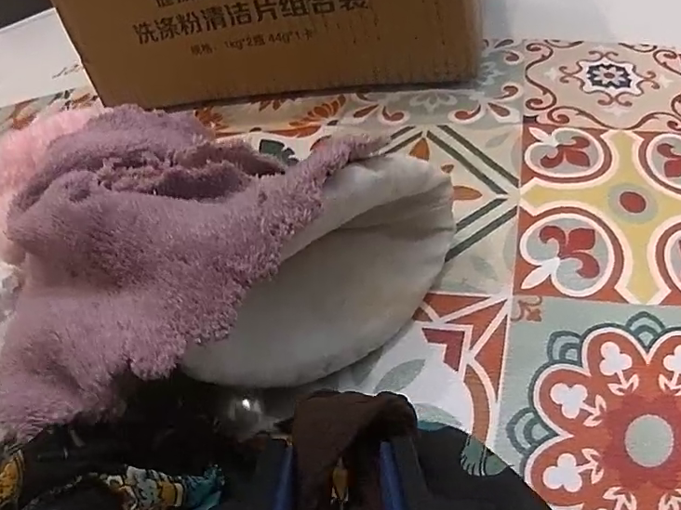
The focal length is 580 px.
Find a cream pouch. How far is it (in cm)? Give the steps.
Position in the image: (354, 279)
Edge pixels: (258, 387), (437, 167)
Apparent size = sqrt((437 - 258)^2 + (387 - 167)^2) = 284 px
Real size: about 8.8 cm
Distance = focal length * real size / apparent size = 580 * 8.8 / 284 = 18.0 cm
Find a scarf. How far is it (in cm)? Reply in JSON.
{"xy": [103, 492], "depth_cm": 12.9}
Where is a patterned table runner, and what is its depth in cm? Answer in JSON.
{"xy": [652, 241], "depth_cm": 18.5}
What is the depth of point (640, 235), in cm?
18.8
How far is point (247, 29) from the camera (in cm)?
26.7
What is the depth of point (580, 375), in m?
0.16
